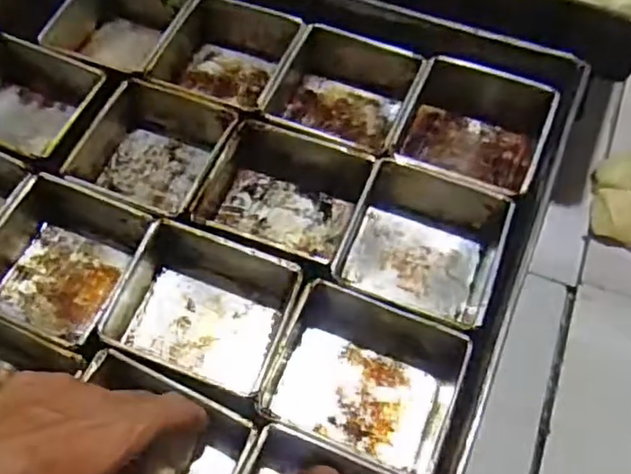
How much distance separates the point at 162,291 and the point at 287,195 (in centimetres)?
12.8

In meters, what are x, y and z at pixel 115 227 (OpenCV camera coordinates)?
(-0.143, -0.006, 0.407)

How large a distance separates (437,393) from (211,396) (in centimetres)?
15.1

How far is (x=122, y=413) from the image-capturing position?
277mm

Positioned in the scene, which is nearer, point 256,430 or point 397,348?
point 256,430

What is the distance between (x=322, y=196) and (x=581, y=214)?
0.815ft

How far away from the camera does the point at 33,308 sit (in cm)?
39.0

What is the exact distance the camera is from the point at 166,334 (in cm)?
39.3

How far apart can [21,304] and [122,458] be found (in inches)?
7.16

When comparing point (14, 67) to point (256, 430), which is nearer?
point (256, 430)

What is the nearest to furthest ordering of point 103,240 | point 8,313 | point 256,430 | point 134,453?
point 134,453, point 256,430, point 8,313, point 103,240

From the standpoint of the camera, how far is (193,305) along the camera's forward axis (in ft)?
1.338

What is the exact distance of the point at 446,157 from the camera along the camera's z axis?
0.507m

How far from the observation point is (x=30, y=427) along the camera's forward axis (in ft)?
0.790

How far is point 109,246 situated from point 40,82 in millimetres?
186

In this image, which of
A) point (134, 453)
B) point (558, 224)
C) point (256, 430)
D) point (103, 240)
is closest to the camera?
point (134, 453)

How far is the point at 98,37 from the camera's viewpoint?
1.779 feet

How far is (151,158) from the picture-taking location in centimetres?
48.0

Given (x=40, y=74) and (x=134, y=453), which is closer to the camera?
(x=134, y=453)

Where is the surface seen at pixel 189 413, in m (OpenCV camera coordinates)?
(-0.071, 0.099, 0.313)

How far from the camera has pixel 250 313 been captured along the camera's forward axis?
41.2 cm

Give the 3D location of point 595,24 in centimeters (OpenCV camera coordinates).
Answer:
(18.8, -14.1, 47.5)

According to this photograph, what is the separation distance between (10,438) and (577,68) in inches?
17.92
